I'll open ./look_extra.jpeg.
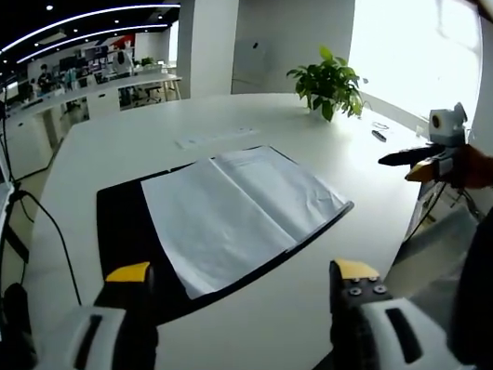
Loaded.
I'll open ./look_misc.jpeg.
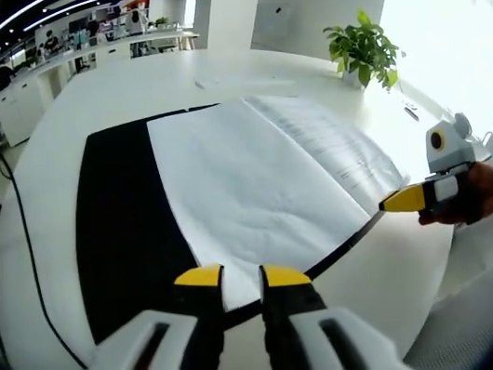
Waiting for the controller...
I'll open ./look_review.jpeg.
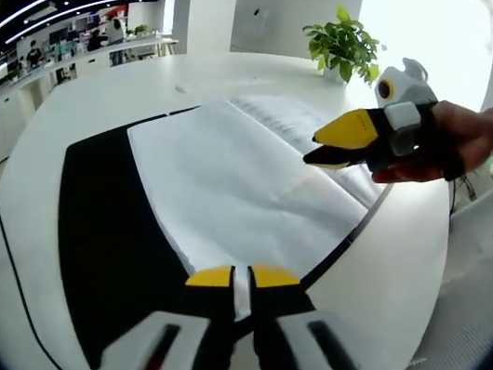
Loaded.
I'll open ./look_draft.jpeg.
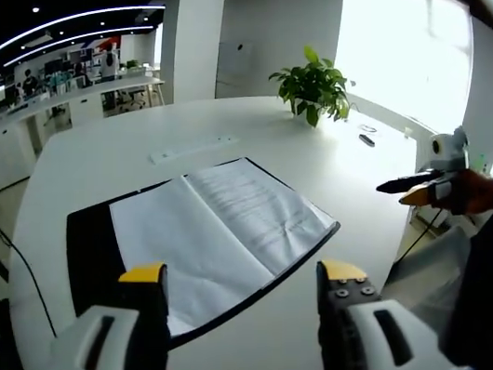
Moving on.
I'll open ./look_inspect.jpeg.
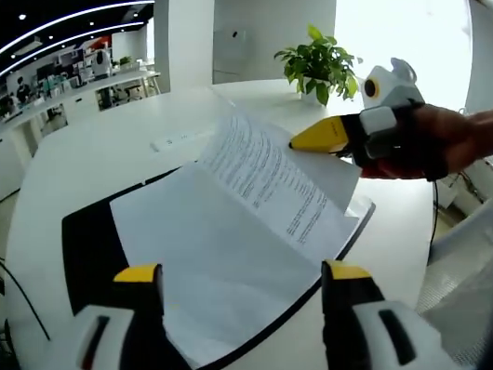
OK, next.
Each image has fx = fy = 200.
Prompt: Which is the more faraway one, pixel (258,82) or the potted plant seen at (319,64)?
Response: Pixel (258,82)

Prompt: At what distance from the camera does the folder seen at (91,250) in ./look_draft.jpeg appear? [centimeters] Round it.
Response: About 25 centimeters

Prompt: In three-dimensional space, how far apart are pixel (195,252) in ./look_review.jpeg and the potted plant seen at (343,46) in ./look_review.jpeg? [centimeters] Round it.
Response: About 89 centimeters

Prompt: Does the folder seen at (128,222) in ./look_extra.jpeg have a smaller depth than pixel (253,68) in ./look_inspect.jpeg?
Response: Yes

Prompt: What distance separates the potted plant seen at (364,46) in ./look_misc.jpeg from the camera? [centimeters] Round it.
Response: About 55 centimeters

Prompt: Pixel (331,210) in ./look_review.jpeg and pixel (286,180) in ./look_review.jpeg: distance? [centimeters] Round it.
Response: About 6 centimeters

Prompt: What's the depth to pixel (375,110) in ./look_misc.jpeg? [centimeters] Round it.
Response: About 52 centimeters

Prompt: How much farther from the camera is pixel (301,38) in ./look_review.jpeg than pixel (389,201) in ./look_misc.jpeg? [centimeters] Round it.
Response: 195 centimeters

